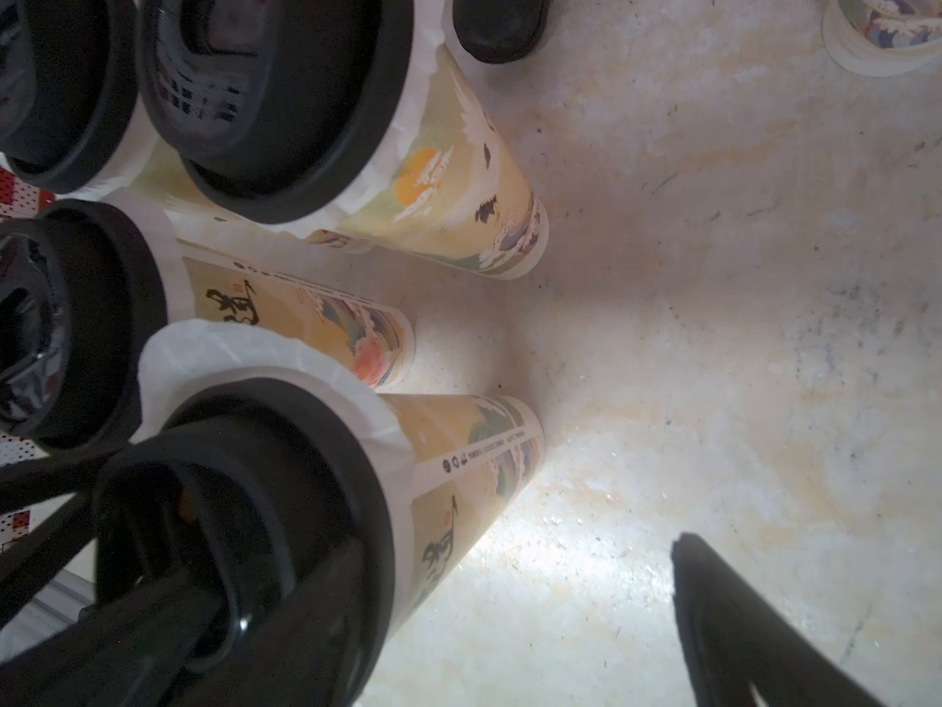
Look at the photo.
the black lid located at (x=62, y=305) distance from fingertips: 16.5 centimetres
